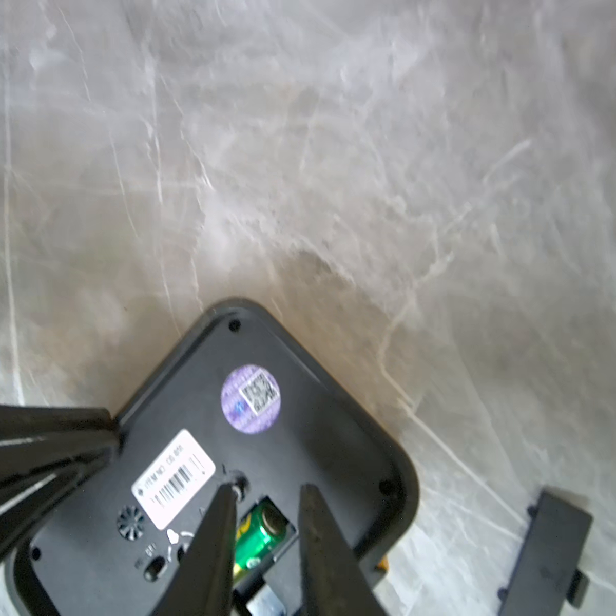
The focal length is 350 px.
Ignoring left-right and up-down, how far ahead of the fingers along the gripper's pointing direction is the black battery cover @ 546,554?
2.3 cm
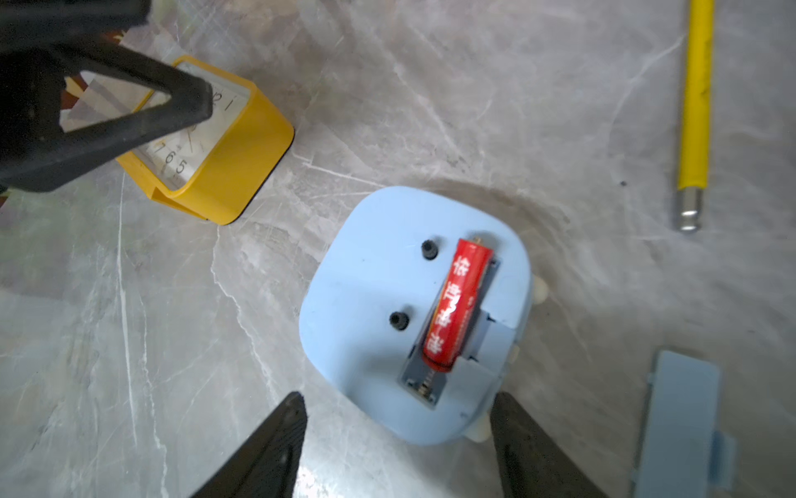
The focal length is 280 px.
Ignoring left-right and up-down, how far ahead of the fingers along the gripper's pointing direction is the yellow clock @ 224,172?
13.8 cm
